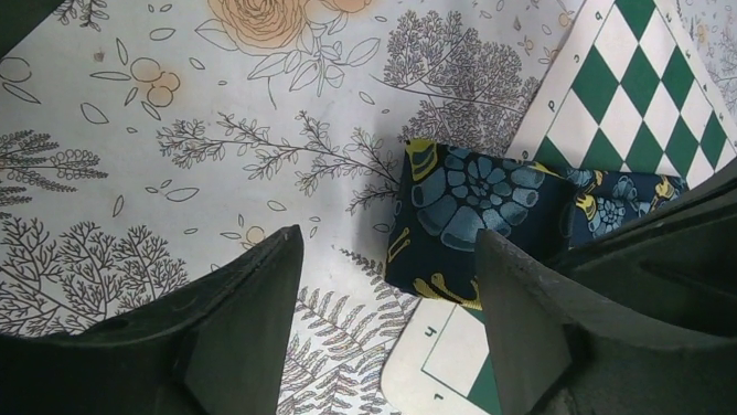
For alignment with the green-and-white chequered board near (626, 114), would you move the gripper left or right?
=> The green-and-white chequered board near (626, 114)? right.
